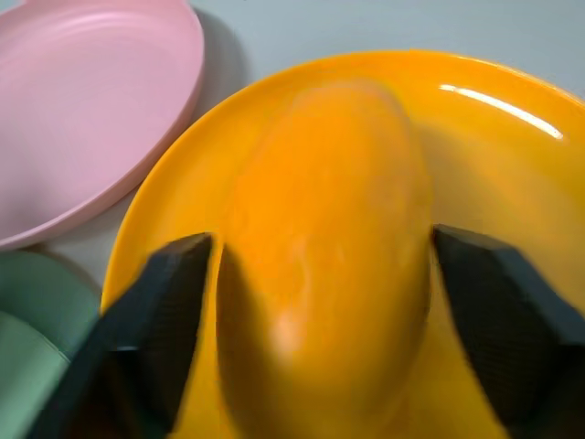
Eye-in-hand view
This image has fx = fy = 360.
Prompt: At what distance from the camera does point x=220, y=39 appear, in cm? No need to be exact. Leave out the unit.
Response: 22

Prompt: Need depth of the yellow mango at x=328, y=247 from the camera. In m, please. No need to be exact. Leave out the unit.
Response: 0.08

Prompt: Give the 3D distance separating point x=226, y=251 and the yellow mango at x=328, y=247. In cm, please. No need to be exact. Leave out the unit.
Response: 3

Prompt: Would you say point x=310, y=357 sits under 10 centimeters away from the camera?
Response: yes

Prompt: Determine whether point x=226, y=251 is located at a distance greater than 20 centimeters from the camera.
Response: no

